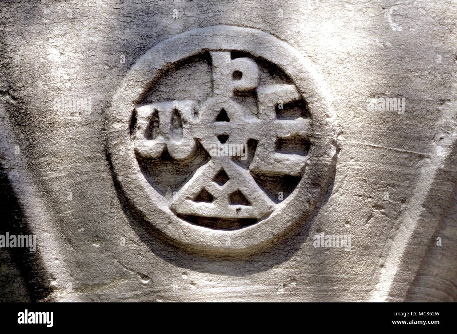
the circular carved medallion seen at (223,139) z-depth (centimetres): 100
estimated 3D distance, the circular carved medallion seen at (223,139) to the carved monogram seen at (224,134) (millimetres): 11
